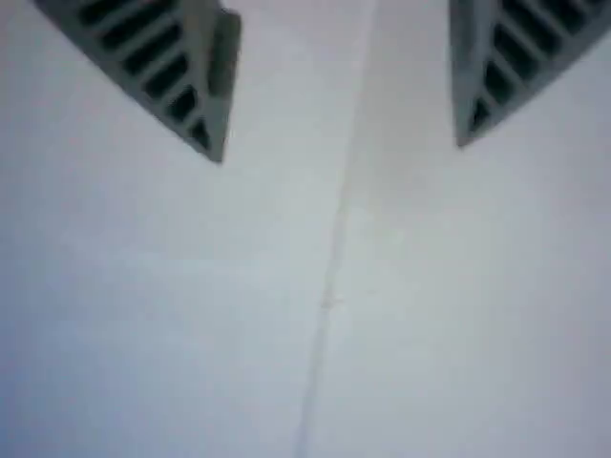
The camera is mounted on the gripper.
(1) the spot at pixel (228, 381) further from lens than the spot at pixel (251, 65)
Yes or no?
Solution: no
